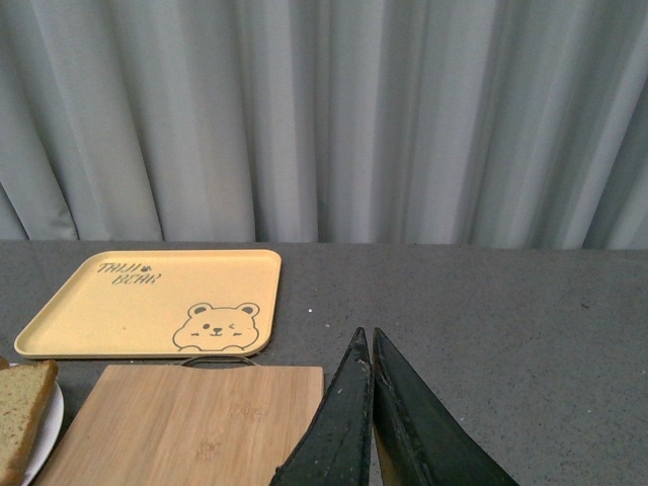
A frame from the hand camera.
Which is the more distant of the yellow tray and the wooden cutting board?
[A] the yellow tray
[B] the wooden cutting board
[A] the yellow tray
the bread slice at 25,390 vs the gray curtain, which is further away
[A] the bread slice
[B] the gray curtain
[B] the gray curtain
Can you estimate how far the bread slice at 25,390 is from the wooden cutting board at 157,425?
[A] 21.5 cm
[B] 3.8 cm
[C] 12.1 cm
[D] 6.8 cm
[C] 12.1 cm
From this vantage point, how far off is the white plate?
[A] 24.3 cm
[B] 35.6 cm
[B] 35.6 cm
